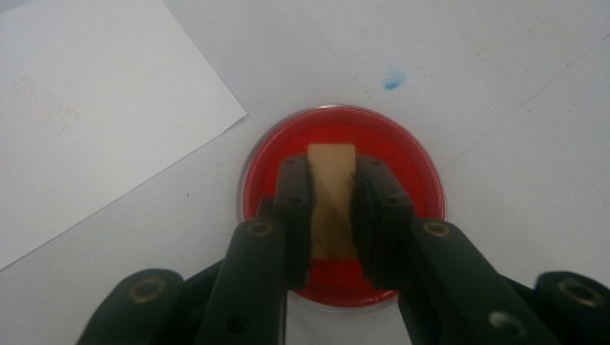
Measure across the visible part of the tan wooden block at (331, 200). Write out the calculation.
Actual size ≈ 3.6 cm
Edge pixels: (331, 144), (333, 259)
Size in pixels = √((333 - 331)² + (259 - 144)²) = 115 px
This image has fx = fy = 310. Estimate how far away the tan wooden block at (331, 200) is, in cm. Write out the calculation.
Depth = focal length × actual size / size in pixels = 310 × 3.6 / 115 = 9.7 cm
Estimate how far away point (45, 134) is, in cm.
12.9
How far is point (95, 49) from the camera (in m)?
0.142
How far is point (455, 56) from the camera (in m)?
0.156
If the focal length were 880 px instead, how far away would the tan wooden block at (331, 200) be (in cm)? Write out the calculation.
Depth = focal length × actual size / size in pixels = 880 × 3.6 / 115 = 27.5 cm
